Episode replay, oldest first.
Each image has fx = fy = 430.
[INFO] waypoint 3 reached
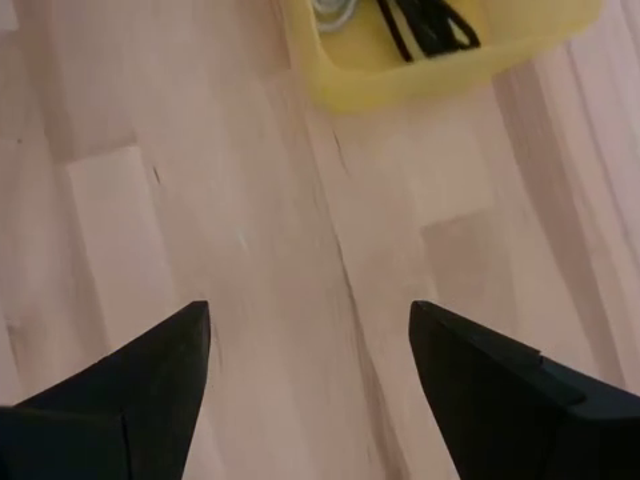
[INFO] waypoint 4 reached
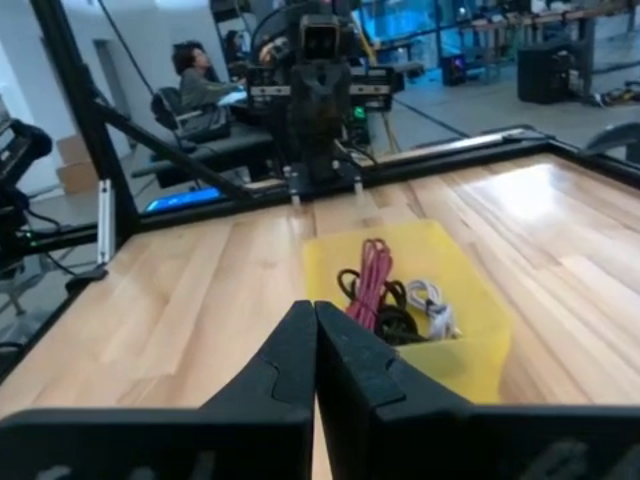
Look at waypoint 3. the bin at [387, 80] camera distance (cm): 19
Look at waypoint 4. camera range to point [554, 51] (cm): 413
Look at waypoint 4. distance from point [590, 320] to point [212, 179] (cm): 58
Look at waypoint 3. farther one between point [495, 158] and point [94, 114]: point [495, 158]
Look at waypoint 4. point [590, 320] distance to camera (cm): 36
